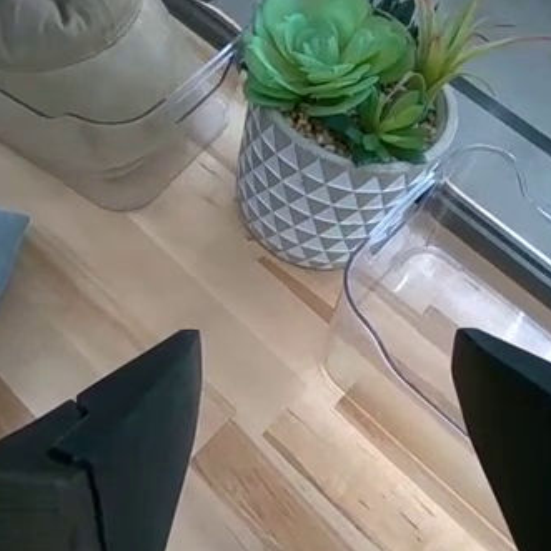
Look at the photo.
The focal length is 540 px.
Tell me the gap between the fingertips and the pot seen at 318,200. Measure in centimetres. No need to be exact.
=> 23 cm.
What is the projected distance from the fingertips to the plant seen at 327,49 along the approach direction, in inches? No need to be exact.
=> 9 in.
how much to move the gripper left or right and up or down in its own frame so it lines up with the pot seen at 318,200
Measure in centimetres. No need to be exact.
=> 1 cm right / 3 cm down.
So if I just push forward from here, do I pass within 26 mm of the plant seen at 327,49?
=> Nope.
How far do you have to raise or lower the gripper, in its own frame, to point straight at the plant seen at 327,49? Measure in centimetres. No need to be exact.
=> 6 cm up.
